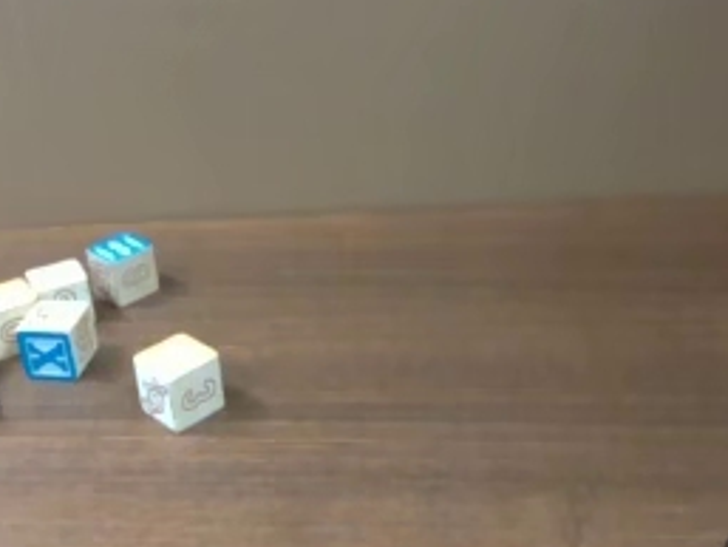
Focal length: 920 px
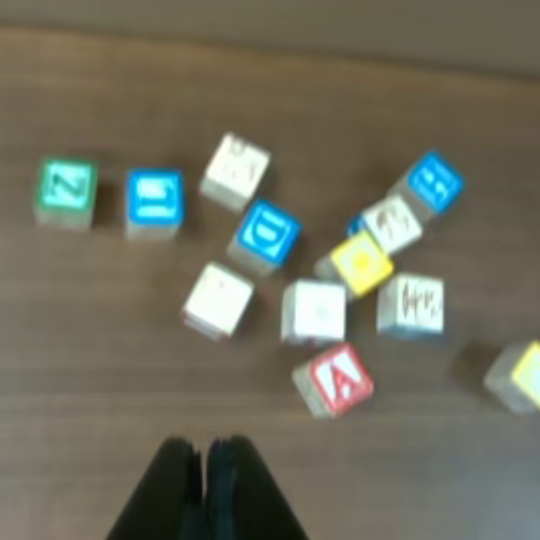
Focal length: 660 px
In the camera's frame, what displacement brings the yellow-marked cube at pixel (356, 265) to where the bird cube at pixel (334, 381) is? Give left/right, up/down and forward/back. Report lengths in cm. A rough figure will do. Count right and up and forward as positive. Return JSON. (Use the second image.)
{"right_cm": -2, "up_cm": -6, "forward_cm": -2}
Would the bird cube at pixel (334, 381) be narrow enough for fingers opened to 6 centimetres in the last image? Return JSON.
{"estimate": true}
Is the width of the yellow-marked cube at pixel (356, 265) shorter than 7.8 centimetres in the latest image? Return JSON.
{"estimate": true}
